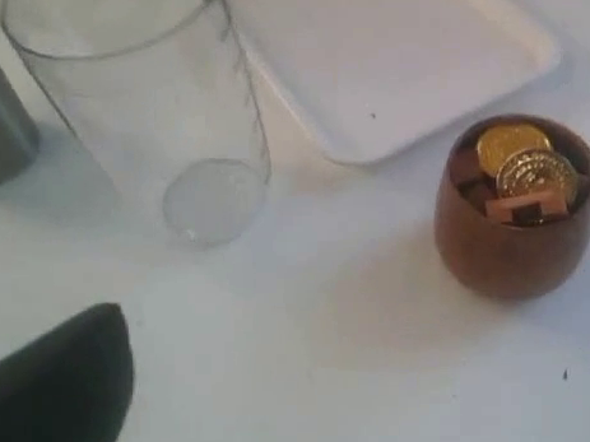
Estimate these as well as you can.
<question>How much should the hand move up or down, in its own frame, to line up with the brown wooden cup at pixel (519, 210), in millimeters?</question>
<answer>Down 21mm</answer>
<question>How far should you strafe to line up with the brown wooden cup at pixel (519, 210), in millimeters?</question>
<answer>Right 60mm</answer>
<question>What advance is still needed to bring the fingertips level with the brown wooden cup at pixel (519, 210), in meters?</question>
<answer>Roughly 0.146m</answer>
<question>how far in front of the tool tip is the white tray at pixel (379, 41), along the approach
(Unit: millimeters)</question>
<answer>Roughly 354mm</answer>
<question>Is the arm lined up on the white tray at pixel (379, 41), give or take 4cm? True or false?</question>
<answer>True</answer>
